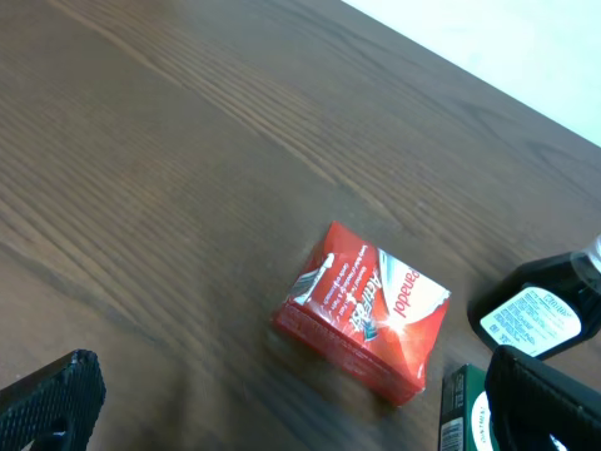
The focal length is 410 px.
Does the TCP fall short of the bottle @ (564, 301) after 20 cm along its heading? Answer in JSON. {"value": false}
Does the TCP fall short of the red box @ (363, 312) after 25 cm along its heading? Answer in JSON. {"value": false}
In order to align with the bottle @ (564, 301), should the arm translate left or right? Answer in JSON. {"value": "right"}
